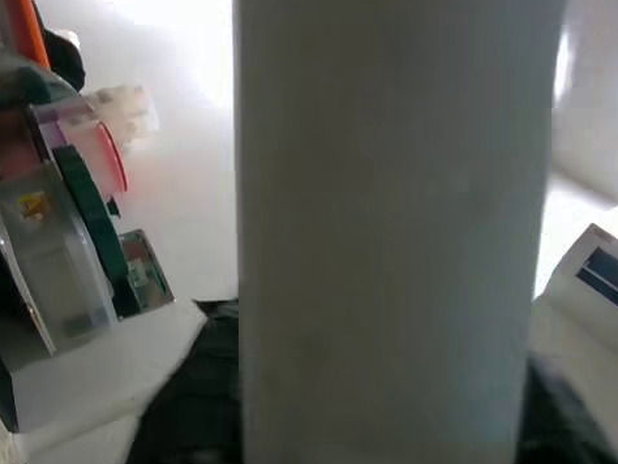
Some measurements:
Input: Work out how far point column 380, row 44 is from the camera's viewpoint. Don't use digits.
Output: six centimetres
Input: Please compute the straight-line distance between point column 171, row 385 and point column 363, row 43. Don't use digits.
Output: five centimetres
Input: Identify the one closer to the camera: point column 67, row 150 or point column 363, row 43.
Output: point column 363, row 43
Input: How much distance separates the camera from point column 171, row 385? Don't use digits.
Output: seven centimetres
